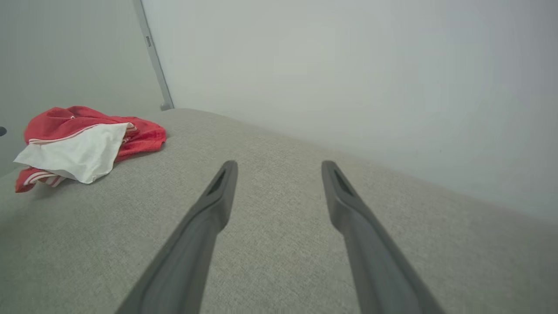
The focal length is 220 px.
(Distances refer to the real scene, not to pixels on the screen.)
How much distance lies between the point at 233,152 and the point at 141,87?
0.75 m

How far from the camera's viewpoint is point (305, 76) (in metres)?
0.54

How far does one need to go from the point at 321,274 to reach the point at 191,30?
0.81 meters

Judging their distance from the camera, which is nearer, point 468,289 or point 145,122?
point 468,289

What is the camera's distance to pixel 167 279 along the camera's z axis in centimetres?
5.4

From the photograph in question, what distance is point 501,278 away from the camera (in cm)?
18.0

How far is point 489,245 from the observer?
0.21m

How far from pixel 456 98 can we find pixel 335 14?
0.938ft

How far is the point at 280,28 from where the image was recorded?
20.39 inches

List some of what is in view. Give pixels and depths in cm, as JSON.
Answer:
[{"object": "garment", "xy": [87, 139], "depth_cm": 33.9}, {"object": "pale wall", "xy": [348, 66], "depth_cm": 46.5}]

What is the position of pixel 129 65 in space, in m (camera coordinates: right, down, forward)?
(-0.578, -0.346, 0.805)

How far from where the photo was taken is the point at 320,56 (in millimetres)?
491

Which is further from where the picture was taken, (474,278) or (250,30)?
(250,30)

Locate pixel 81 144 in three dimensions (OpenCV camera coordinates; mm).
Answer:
(-320, -17, 333)

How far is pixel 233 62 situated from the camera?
2.156 ft

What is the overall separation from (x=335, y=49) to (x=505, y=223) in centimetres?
41.4

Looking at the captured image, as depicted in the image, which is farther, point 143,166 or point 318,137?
point 318,137

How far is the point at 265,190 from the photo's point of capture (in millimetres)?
286
